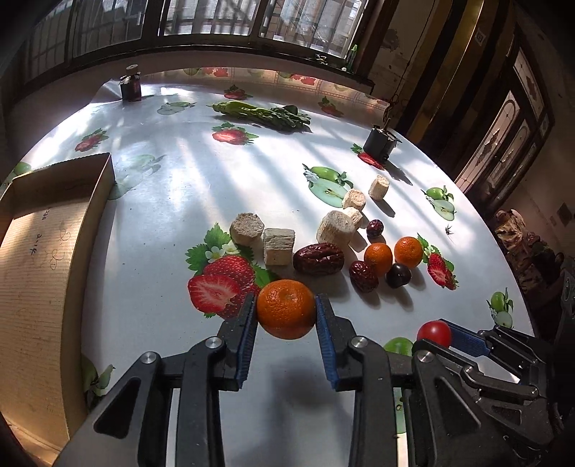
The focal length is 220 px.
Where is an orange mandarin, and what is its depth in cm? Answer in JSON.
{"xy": [286, 309], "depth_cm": 10.8}
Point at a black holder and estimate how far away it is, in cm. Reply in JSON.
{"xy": [379, 144], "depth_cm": 37.7}
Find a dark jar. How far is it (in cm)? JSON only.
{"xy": [130, 86], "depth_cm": 34.0}
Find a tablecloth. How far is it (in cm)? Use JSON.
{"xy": [179, 179], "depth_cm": 22.2}
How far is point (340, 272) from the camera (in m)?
0.199
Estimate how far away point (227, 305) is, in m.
0.154
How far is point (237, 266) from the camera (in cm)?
17.7
